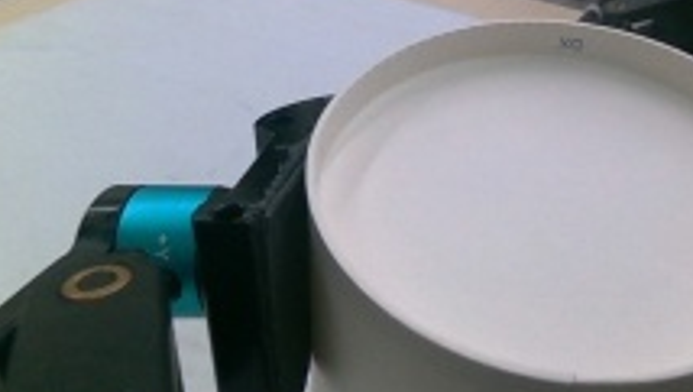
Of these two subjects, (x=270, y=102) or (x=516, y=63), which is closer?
(x=516, y=63)

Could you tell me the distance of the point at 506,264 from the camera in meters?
0.076

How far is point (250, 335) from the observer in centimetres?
8.2

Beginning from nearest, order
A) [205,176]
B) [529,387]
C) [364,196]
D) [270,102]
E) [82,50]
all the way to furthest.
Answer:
[529,387]
[364,196]
[205,176]
[270,102]
[82,50]

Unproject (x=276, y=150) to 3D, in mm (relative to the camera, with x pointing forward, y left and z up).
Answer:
(96, 9, 6)

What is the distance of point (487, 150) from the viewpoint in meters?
0.088

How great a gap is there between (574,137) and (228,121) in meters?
0.324

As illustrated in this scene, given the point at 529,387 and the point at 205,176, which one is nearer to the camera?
the point at 529,387

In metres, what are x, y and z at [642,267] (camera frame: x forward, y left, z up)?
(0.074, -0.032, -0.008)

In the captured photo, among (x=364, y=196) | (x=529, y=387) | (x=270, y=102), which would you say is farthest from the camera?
(x=270, y=102)

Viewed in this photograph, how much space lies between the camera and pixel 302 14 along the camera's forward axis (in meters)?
0.515

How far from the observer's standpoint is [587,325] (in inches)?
2.73

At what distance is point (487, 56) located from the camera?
10.5cm

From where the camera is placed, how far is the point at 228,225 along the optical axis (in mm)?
78

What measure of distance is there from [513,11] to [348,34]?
155mm

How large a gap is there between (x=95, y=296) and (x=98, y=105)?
1.160ft

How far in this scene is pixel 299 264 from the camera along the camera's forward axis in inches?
3.47

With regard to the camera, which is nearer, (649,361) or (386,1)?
(649,361)

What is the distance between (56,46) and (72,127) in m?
0.097

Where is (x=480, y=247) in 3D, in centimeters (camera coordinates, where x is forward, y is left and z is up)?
(7.8, -1.5, -0.6)

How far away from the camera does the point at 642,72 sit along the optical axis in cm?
9.7

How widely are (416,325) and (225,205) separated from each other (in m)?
0.026

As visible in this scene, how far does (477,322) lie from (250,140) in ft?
1.053
